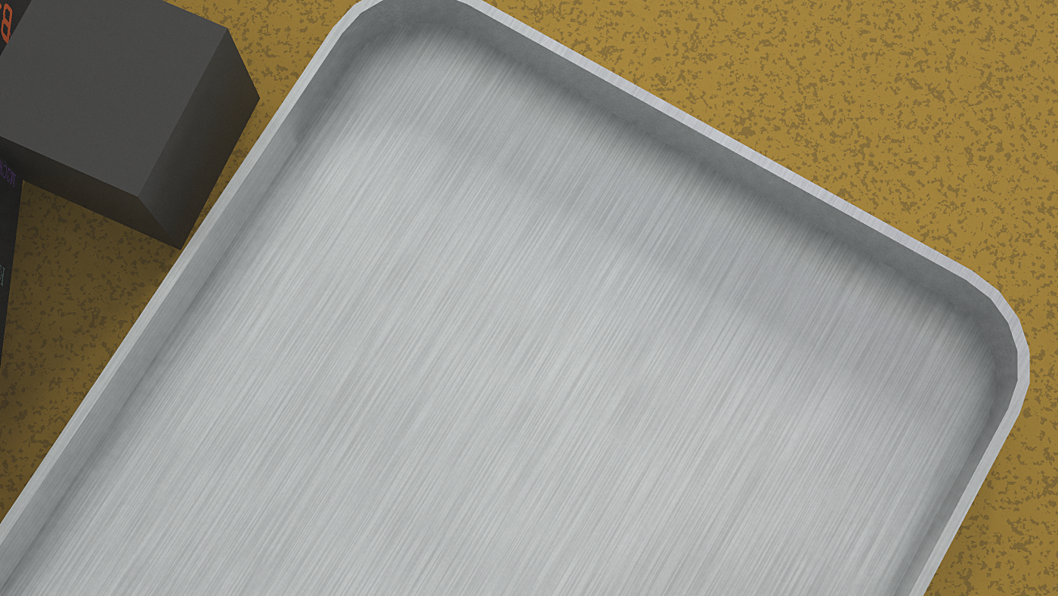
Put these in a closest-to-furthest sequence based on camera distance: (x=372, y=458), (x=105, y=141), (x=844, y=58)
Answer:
(x=105, y=141)
(x=372, y=458)
(x=844, y=58)

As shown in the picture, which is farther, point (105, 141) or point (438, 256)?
point (438, 256)

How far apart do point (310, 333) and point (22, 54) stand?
0.315 feet

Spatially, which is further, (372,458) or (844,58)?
(844,58)

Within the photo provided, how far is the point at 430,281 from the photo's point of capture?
406 millimetres

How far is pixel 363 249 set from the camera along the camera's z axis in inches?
16.09

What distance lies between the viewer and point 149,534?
1.285 feet

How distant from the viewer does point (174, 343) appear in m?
0.403

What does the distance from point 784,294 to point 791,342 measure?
0.012m

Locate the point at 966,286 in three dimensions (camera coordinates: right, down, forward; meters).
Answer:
(0.106, -0.003, 0.389)

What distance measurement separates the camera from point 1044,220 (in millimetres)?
413

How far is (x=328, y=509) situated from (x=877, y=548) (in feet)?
0.441

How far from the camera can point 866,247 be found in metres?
0.404

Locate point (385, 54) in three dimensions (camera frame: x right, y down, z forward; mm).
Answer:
(-38, -64, 421)

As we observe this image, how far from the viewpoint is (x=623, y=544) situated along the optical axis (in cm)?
39.0

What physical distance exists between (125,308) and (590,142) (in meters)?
0.127

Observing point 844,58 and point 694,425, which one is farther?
point 844,58

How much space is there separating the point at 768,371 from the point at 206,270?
144 millimetres

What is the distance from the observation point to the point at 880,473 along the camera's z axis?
0.394 metres

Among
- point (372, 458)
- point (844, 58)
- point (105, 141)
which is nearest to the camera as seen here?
point (105, 141)

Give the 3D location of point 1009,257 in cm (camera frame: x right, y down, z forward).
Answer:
(12.3, -1.0, 41.0)

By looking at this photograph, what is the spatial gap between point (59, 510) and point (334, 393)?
7.3 centimetres

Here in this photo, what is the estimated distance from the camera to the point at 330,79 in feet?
1.356
